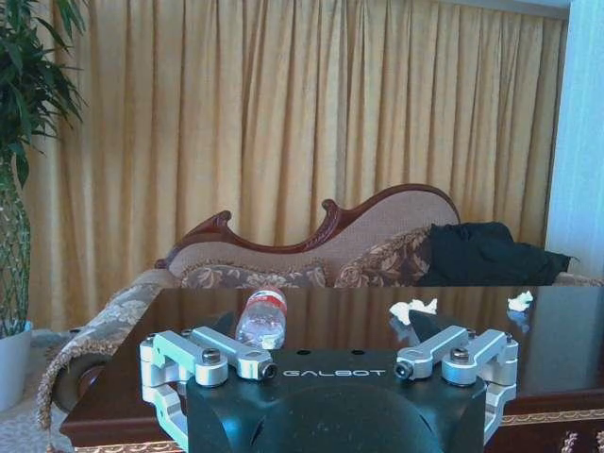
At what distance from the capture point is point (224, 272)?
1.70 meters

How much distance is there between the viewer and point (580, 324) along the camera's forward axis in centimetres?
66.5

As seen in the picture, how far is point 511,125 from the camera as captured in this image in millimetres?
2794

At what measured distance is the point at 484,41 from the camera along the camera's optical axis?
8.769ft

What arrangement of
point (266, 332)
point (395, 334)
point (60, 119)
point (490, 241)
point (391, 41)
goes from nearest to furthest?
point (266, 332), point (395, 334), point (490, 241), point (60, 119), point (391, 41)

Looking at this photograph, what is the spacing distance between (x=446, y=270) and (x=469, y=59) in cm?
188.2

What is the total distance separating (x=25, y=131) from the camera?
59.36 inches

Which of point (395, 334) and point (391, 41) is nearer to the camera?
point (395, 334)

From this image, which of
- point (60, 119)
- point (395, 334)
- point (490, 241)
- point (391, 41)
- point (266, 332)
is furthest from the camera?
point (391, 41)

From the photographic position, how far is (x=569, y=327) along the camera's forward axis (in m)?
0.65

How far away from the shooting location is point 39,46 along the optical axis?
167.7 cm

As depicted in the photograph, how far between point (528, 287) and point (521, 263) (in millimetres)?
594

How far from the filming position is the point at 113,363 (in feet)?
1.54

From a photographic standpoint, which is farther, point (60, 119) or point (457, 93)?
point (457, 93)

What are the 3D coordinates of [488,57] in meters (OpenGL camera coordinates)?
(1.346, 1.266, -2.690)

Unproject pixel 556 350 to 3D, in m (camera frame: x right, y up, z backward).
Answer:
(0.381, -0.181, -0.556)

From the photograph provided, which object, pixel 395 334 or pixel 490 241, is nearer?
pixel 395 334

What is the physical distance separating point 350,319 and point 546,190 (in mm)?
2904

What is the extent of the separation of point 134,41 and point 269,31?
82.5cm

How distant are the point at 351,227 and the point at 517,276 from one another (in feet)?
2.88

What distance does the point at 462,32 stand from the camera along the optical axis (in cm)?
263.0

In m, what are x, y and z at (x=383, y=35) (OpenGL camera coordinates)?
(0.544, 1.332, -2.520)

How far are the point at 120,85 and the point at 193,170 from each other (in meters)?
0.66
